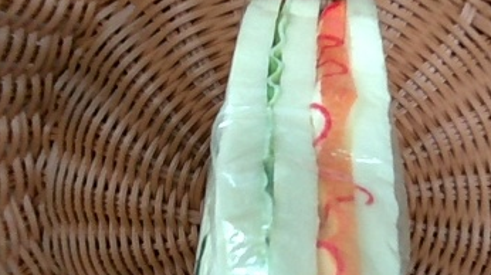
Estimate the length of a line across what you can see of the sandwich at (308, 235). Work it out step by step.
Actual size ≈ 5.7 cm
Edges: (200, 235), (406, 235)
Apparent size = 406 - 200 = 206 px
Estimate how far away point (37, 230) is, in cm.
23.0
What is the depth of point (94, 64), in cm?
21.8
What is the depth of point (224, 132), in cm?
16.3
